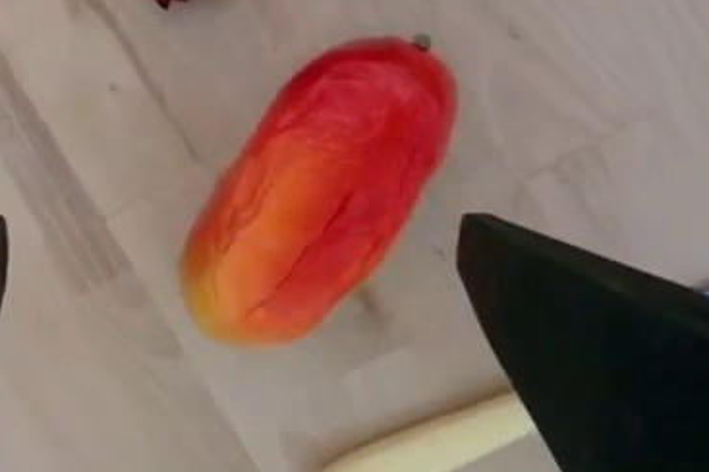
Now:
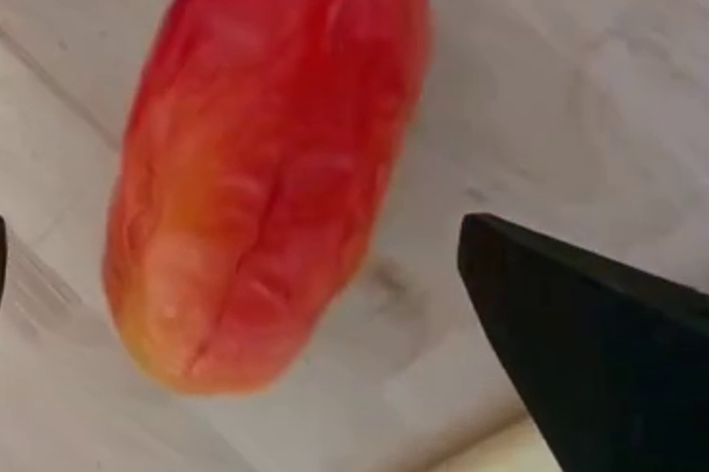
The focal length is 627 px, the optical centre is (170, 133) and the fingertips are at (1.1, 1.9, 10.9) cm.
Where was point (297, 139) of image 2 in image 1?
[364, 181]
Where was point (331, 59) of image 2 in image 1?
[398, 140]
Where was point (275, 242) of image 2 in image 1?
[332, 241]
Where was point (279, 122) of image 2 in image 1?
[355, 169]
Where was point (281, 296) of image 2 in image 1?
[325, 277]
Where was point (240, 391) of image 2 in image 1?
[271, 342]
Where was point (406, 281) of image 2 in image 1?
[378, 302]
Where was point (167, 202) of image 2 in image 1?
[266, 200]
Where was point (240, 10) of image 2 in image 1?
[350, 96]
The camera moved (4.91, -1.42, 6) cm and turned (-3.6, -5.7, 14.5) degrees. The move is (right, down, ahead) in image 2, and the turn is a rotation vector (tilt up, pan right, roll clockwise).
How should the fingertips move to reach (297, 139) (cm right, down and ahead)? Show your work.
Match in image 1: (364, 181)
Lens distortion: small
Corrected for the turn = (364, 181) rotated by (3.6, 5.7, -14.5) degrees = (435, 83)
Disparity in x = 435 - 297 = 138 px
Pixels from centre = 435 - 170 = 265 px
Depth = (focal length * move right - pixels from centre * move ahead) / disparity = (627 * 4.91 - 265 * 6) / 138 = (3078.57 - 1590) / 138 = 1488.57 / 138 = 10.8 cm
Right of the camera = (x - centre x) * depth / focal length = (297 - 170) * 10.8 / 627 = 2.2 cm
Down from the camera = (y - centre y) * depth / focal length = (139 - 133) * 10.8 / 627 = 0.1 cm
Offset = (right, down, depth) - fingertips = (2.2, 0.1, 10.8) - (1.1, 1.9, 10.9) = (1.1, -1.8, -0.1) cm
If I closed now, would that point be between the fingertips? maybe
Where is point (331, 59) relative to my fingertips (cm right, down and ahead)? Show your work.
Match in image 1: (398, 140)
Lens distortion: small
Corrected for the turn = (398, 140) rotated by (3.6, 5.7, -14.5) degrees = (461, 32)
Disparity in x = 461 - 331 = 130 px
Pixels from centre = 461 - 170 = 291 px
Depth = (focal length * move right - pixels from centre * move ahead) / disparity = (627 * 4.91 - 291 * 6) / 130 = (3078.57 - 1746) / 130 = 1332.57 / 130 = 10.3 cm
Right of the camera = (x - centre x) * depth / focal length = (331 - 170) * 10.3 / 627 = 2.6 cm
Down from the camera = (y - centre y) * depth / focal length = (59 - 133) * 10.3 / 627 = -1.2 cm
Offset = (right, down, depth) - fingertips = (2.6, -1.2, 10.3) - (1.1, 1.9, 10.9) = (1.5, -3.1, -0.6) cm
If I closed now, would that point be between the fingertips? no
